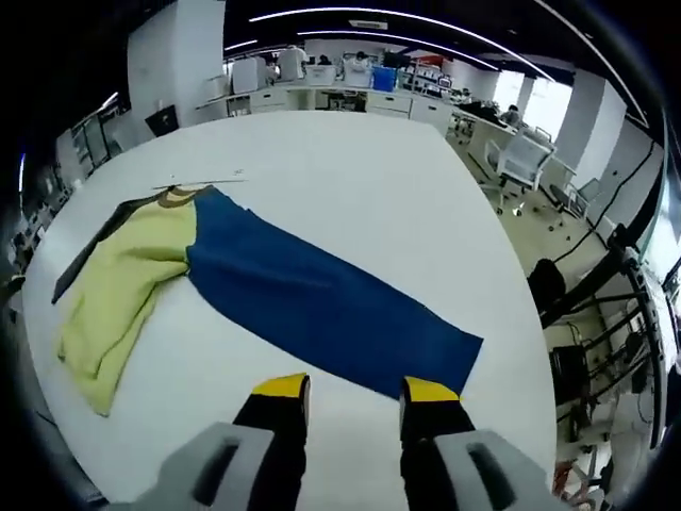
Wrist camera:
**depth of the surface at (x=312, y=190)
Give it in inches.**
12.8 in.

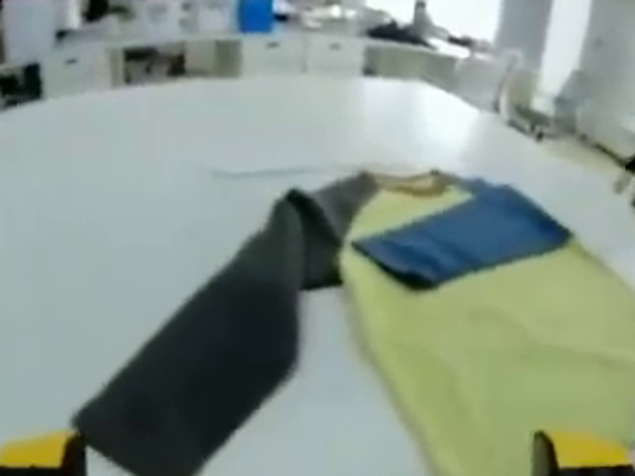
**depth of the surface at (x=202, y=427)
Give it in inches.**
8.6 in.

